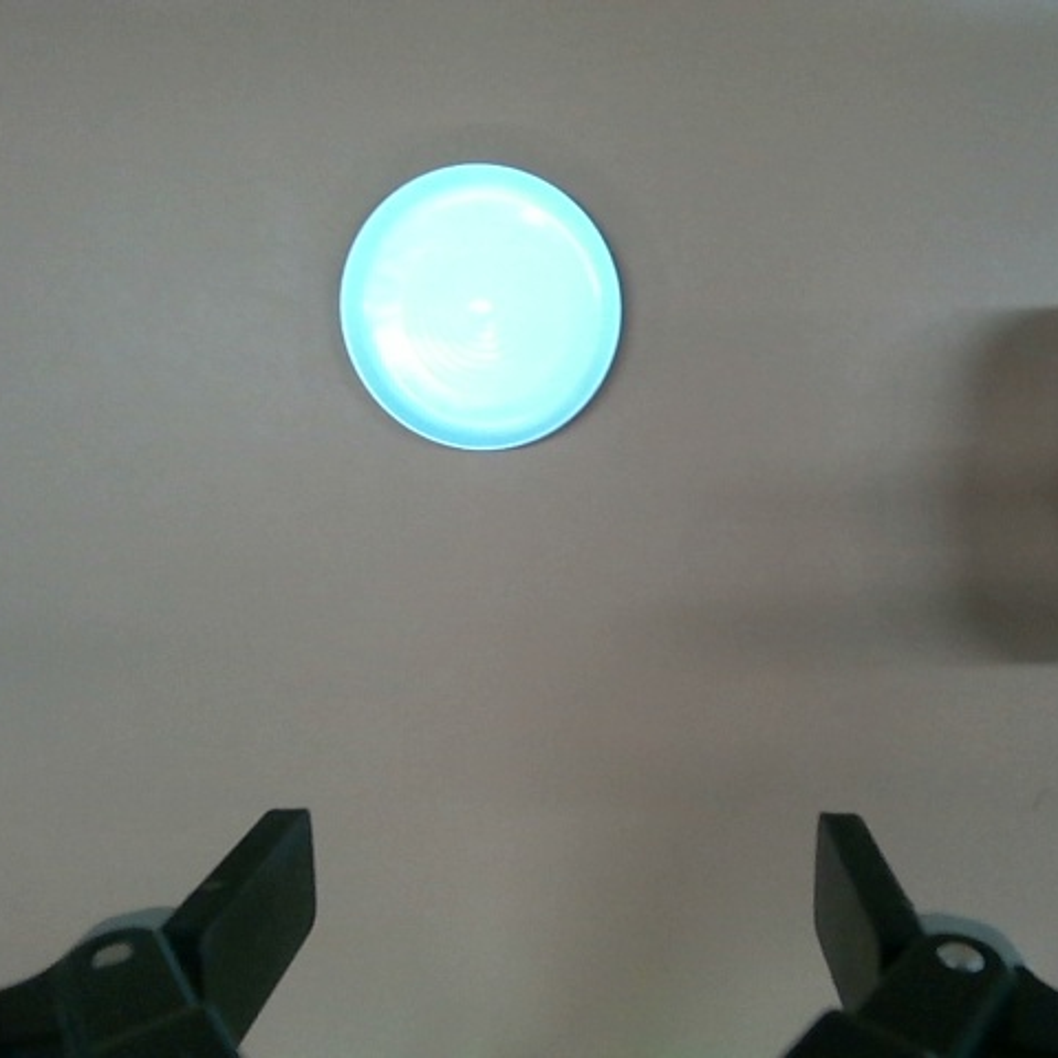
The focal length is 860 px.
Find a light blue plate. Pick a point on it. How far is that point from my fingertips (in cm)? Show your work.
Where the fingertips would meet: pixel (564, 861), depth: about 16.4 cm
Light blue plate: pixel (481, 305), depth: about 58.2 cm
Ahead = object depth - fingertip depth = 58.2 - 16.4 = 41.8 cm
Right of the fingertips: about -8.2 cm
Down from the fingertips: about -22.1 cm
Distance = sqrt(ahead^2 + right^2 + down^2) = sqrt(41.8^2 + (-8.2)^2 + (-22.1)^2) = 48.0 cm
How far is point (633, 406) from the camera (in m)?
0.599
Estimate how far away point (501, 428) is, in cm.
59.0
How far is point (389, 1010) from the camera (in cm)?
66.4
